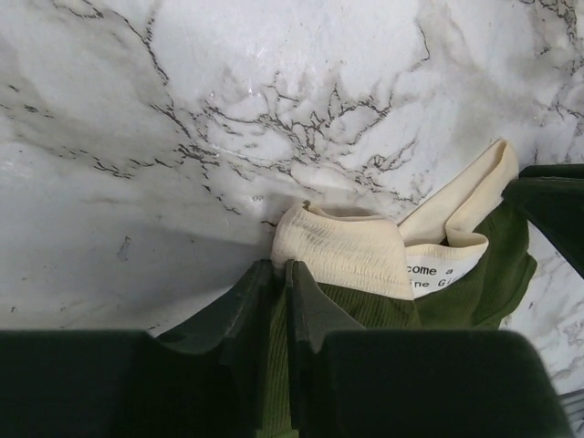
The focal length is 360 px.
Distance, the surface at (523, 367) to the surface at (143, 254)?
A) 0.119m
B) 0.032m
C) 0.062m
A)
Tell me: the surface at (143, 254) or the surface at (523, 367), which is nearer the camera?
A) the surface at (143, 254)
B) the surface at (523, 367)
B)
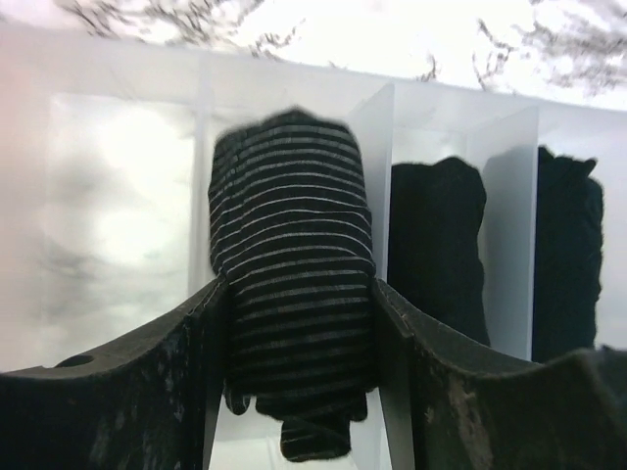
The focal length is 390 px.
Distance, the surface at (9, 300) to the surface at (454, 454)?
A) 0.067m
B) 0.114m
C) 0.194m
C)
Tell me: the surface at (516, 176) or the surface at (454, 454), which is nearer the camera?
A) the surface at (516, 176)
B) the surface at (454, 454)
B)
